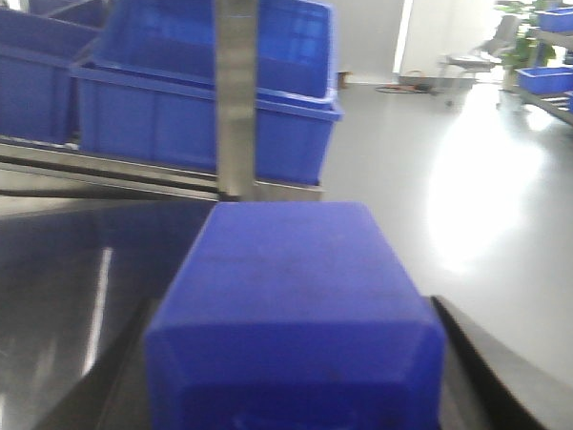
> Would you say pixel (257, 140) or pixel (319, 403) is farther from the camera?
Pixel (257, 140)
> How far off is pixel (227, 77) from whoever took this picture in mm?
743 millimeters
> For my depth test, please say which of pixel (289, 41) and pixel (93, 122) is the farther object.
Pixel (289, 41)
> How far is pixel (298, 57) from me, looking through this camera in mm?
1092 millimeters
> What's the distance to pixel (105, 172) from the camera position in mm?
840 millimeters
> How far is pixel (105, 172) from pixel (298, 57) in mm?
522 millimeters
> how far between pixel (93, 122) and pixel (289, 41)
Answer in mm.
484 millimeters
